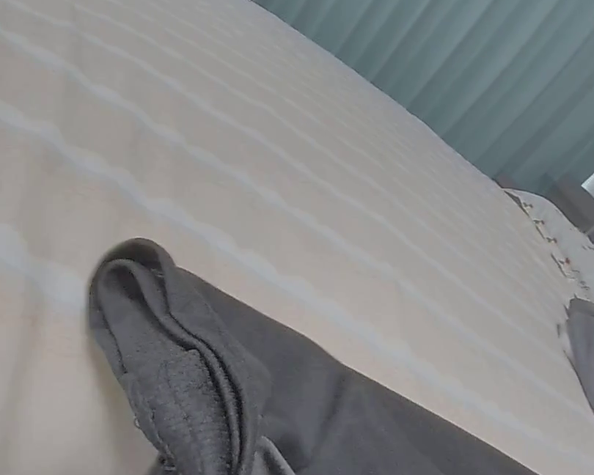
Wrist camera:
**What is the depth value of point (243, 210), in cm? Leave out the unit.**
24.0

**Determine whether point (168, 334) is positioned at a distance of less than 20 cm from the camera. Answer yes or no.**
yes

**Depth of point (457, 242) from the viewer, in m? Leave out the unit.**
0.505

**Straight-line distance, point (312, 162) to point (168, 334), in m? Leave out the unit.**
0.288

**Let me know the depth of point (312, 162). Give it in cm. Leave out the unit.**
36.9

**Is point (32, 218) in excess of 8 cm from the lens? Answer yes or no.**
yes

